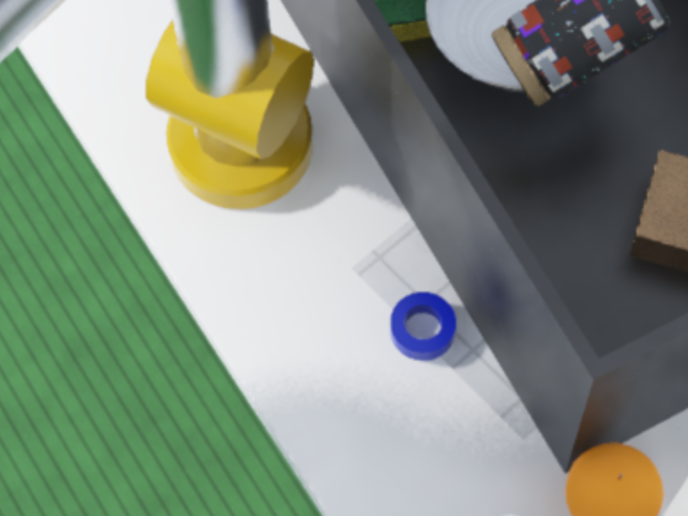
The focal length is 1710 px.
I want to know how far the jar at (580, 27) is from the camera. (in m) A rough figure will do. Leave out the unit.
1.4

I need to know: is the spot at (366, 136) over 1 meter from the camera?
Yep.

I'd like to know the distance between the jar at (580, 27) and the spot at (402, 271). (in m) A rough figure will do. Leave out the unit.
0.3

From where the camera sits, does the spot at (512, 200) lie nearer than the spot at (561, 386)?
Nope.

